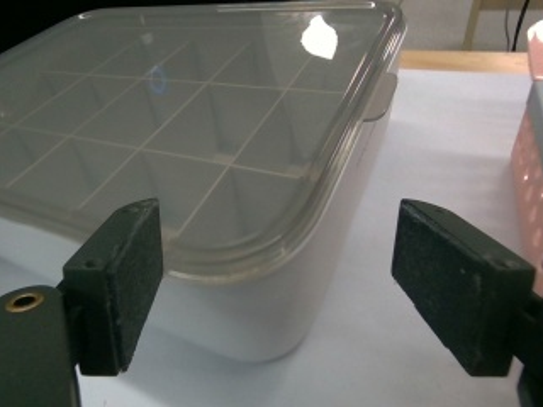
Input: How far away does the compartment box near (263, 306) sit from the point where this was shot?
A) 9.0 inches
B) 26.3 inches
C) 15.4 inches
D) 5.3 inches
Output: D) 5.3 inches
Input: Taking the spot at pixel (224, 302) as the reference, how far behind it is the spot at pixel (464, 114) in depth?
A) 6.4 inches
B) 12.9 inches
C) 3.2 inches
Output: A) 6.4 inches
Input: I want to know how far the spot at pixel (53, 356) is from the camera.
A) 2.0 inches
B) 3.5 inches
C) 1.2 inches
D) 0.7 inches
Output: A) 2.0 inches
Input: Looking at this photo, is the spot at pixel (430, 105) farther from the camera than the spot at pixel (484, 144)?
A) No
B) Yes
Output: B) Yes
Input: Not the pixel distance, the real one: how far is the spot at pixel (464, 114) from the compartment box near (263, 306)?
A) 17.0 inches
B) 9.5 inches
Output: B) 9.5 inches
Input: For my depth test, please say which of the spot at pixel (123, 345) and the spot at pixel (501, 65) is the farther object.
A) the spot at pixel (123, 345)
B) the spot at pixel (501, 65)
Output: B) the spot at pixel (501, 65)
